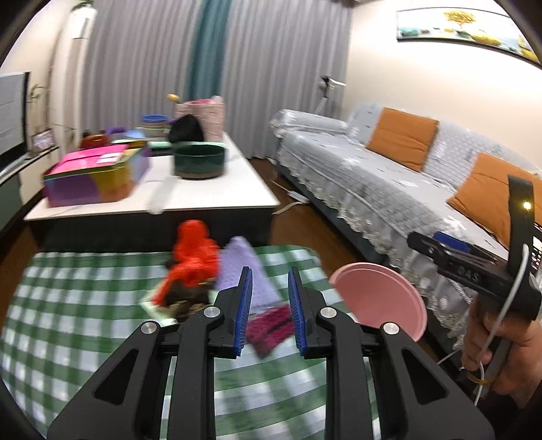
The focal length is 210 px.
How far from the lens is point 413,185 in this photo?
0.73 m

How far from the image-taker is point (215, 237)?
1.293 ft

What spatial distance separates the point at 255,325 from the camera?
24.9cm

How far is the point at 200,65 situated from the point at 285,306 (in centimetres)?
211.0

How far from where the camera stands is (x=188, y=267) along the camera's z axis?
0.28m

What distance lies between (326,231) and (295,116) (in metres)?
1.08

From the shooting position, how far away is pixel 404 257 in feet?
2.13

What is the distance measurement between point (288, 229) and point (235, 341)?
1.05 meters

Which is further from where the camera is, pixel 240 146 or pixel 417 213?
pixel 240 146

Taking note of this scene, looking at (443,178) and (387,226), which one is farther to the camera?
(443,178)

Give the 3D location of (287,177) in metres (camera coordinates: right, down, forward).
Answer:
(0.133, -0.348, 1.646)

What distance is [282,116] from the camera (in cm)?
165.5

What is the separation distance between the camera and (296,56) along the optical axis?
1746mm

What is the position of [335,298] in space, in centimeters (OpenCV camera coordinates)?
(11.4, 13.7, 33.9)

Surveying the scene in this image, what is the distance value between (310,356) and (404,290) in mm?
508

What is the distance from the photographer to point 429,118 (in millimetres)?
975
